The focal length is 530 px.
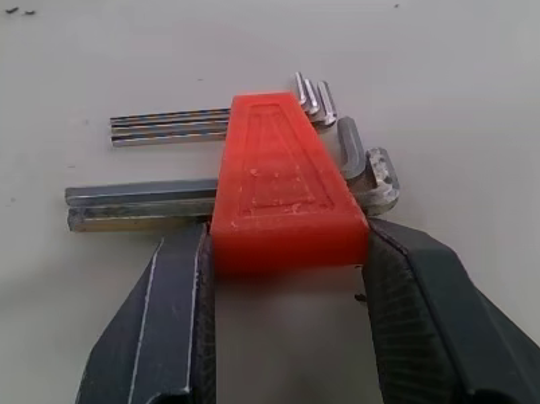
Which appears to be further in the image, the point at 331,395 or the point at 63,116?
the point at 63,116

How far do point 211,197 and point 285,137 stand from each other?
0.020 metres

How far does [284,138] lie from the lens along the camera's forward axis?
0.109 metres

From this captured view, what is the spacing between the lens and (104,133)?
0.124 m

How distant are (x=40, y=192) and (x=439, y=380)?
0.287 ft

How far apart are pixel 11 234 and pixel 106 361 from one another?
56mm

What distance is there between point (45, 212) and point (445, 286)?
0.080 metres

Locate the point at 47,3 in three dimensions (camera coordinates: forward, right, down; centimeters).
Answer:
(15.6, -6.7, -6.1)

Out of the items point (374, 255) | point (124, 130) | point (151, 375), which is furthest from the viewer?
point (124, 130)

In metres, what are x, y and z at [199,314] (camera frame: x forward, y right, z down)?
(0.068, -0.009, 0.014)

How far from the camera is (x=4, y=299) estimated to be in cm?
9.6

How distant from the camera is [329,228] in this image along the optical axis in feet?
0.300

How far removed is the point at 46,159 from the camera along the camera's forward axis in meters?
0.117

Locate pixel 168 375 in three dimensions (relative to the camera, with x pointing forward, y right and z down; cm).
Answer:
(5.9, -1.1, 2.0)

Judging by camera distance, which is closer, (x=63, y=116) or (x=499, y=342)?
(x=499, y=342)

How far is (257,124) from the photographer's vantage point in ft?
0.364

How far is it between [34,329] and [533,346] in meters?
0.080

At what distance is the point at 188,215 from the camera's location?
109mm

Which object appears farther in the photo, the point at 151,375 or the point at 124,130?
the point at 124,130

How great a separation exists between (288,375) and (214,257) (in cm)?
2.5

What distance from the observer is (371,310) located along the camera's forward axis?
91mm

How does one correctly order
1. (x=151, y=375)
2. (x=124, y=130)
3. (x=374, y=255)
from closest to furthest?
(x=151, y=375) < (x=374, y=255) < (x=124, y=130)

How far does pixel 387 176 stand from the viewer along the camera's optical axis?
11.8 centimetres
